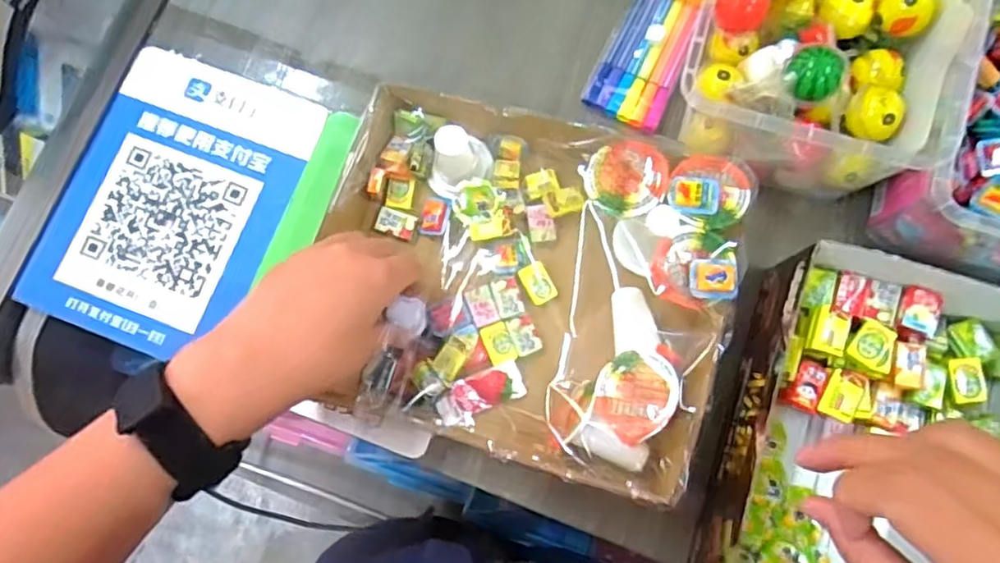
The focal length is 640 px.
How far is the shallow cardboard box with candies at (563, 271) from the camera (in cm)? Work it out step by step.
Opposite edges: (317, 234), (720, 341)
Physical size ≈ 25.4 cm
Size in the image = √((720 - 317)² + (341 - 234)²) = 417 px
Distance from the camera = focal length · physical size / size in the image = 640 · 25.4 / 417 = 39.0 cm
